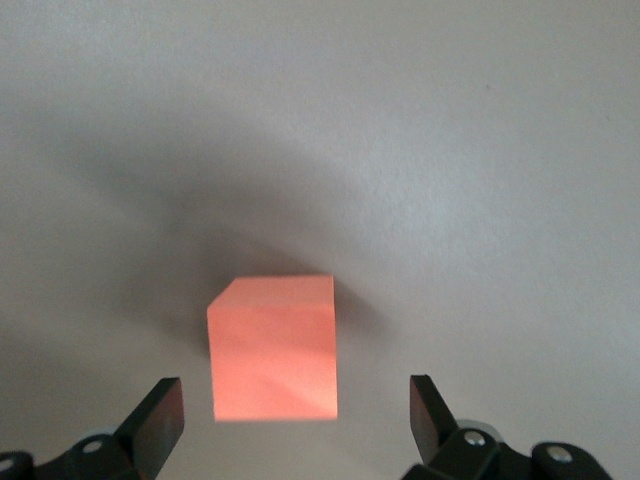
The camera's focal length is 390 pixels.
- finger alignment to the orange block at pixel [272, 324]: Left 1 cm / up 2 cm.
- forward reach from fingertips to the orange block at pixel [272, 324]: 2 cm.
